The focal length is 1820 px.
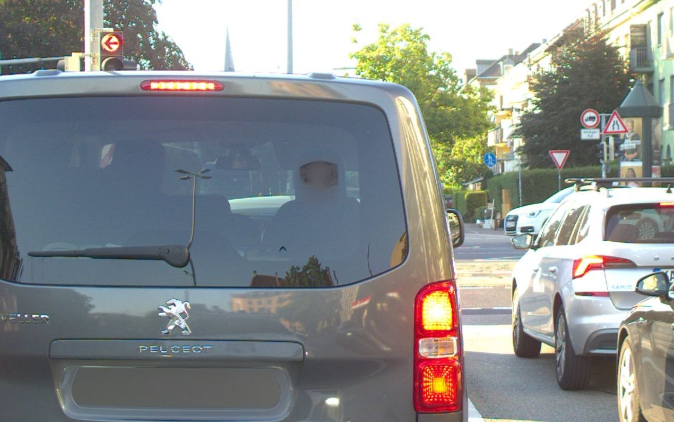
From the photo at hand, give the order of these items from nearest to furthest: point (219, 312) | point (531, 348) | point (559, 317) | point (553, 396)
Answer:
point (219, 312), point (553, 396), point (559, 317), point (531, 348)

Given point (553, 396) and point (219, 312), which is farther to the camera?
point (553, 396)

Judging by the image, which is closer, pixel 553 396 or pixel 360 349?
pixel 360 349

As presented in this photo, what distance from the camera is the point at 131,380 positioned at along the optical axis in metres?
5.57

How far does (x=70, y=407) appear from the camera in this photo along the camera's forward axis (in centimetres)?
560

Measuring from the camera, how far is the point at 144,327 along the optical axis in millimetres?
5549

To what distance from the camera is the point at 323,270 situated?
18.7 feet

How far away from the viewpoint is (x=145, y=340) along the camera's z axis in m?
5.54

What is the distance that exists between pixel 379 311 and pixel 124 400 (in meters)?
0.82

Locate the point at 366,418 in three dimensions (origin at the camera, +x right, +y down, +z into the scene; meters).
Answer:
(0.09, 0.63, 5.56)

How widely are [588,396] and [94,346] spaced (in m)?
8.57

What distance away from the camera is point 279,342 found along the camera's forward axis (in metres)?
5.54

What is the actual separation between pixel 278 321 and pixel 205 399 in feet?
1.07

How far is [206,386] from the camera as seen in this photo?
218 inches

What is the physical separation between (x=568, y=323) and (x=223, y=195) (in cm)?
911

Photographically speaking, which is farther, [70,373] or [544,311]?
[544,311]

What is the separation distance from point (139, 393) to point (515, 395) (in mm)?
8371

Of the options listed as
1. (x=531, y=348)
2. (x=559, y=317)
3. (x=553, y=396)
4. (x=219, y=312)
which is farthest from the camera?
(x=531, y=348)

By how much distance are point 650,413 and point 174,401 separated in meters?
5.76

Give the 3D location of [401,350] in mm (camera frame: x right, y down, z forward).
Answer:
(198, 424, 5567)

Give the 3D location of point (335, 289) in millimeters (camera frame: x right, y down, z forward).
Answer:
(-6, 243, 5624)

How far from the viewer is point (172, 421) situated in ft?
18.2

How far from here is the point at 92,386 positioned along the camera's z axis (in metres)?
5.58
